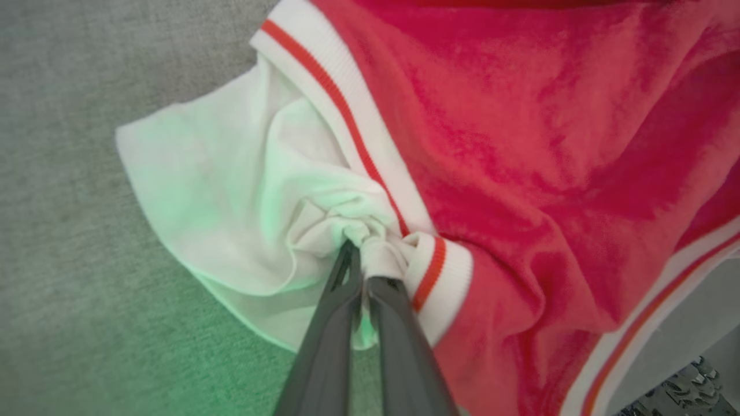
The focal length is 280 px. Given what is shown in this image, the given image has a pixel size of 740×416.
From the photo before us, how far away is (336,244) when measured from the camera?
0.10 m

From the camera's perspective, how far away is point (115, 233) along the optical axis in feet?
0.32

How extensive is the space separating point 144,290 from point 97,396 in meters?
0.04

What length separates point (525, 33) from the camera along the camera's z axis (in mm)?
125

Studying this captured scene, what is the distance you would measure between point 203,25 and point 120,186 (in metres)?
0.07

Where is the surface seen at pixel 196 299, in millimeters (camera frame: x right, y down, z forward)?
(-62, 35, 101)

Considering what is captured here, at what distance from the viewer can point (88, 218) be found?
0.319 feet

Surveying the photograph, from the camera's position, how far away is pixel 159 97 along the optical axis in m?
0.10

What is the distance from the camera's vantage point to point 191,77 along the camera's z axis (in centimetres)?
10.7

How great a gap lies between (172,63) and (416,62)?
93 mm

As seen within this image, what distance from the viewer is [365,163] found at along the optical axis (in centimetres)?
10.6

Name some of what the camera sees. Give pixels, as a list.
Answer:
- bunched white sleeve [231, 190]

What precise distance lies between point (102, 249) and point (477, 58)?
16.1 centimetres

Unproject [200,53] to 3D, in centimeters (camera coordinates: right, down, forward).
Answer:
(-6.5, -5.8, 10.9)

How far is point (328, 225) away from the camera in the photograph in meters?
0.10
